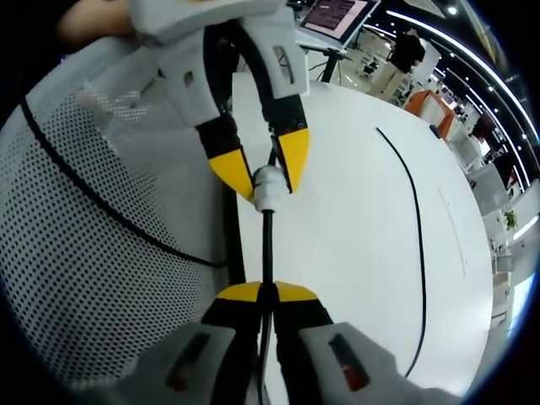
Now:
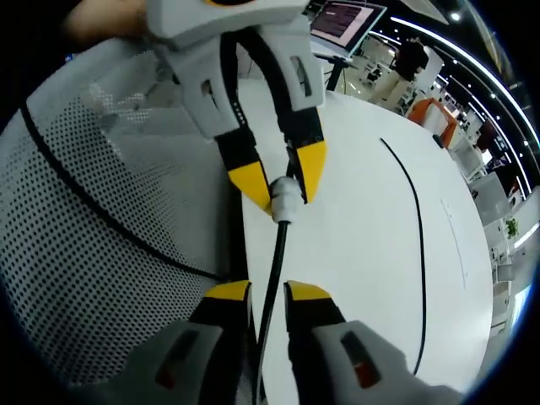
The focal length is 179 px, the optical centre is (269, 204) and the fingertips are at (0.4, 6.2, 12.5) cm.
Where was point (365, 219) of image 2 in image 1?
[360, 208]
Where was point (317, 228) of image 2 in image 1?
[305, 218]
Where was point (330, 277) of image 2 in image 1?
[320, 268]
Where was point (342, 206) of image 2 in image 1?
[334, 195]
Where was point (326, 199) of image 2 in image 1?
[316, 189]
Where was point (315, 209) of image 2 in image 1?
[304, 199]
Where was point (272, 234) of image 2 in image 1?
[262, 223]
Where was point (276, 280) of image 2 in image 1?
[270, 273]
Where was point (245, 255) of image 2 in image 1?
[241, 244]
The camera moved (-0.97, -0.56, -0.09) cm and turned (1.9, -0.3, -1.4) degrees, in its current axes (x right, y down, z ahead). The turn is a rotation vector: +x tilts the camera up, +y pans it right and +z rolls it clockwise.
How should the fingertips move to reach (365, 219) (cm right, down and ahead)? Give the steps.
Same point in image 1: (360, 208)
Lens distortion: too large to triangulate
Depth by eye ≈ 25.9 cm
Right of the camera ≈ 15.5 cm
Down from the camera ≈ 2.5 cm
Offset = (right, down, depth) - fingertips = (15.5, 2.5, 25.9) - (0.4, 6.2, 12.5) = (15.1, -3.7, 13.4) cm
Between the fingers? no
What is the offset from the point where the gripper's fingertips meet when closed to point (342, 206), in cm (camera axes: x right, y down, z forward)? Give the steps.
Same point in image 1: (334, 195)
Lens distortion: small
Without the rotation = (334, 195) rotated by (-1.9, 0.3, 1.4) degrees = (335, 203)
Disparity in x = 335 - 342 = -7 px, too small to triangulate
Depth by eye ≈ 26.4 cm
Right of the camera ≈ 11.5 cm
Down from the camera ≈ 0.3 cm
Offset = (right, down, depth) - fingertips = (11.5, 0.3, 26.4) - (0.4, 6.2, 12.5) = (11.1, -5.9, 13.9) cm
Between the fingers? no
